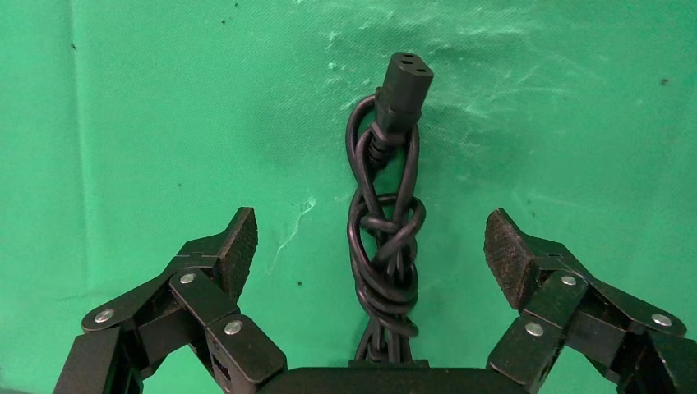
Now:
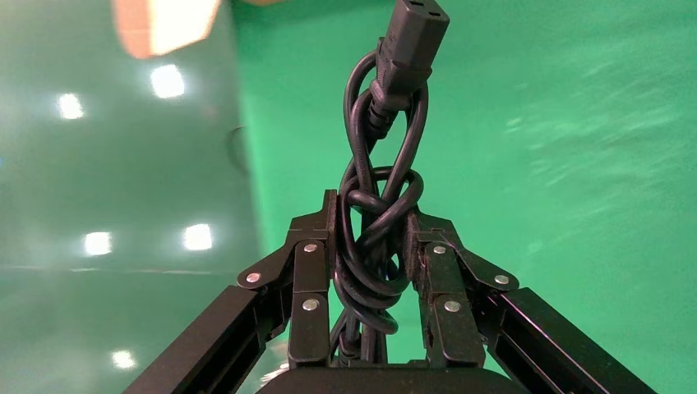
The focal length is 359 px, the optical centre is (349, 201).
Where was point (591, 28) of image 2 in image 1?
out of view
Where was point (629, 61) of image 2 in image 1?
out of view
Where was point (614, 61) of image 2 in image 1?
out of view
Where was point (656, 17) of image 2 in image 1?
out of view
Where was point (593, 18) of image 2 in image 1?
out of view
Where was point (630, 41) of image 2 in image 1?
out of view
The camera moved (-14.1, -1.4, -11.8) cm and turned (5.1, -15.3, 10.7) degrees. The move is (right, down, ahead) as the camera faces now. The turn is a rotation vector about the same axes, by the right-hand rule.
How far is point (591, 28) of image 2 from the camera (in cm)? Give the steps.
Match in image 1: out of view, so can't triangulate
Depth by eye: about 29.3 cm
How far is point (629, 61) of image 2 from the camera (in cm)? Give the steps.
Match in image 1: out of view, so can't triangulate
Depth by eye: about 29.0 cm
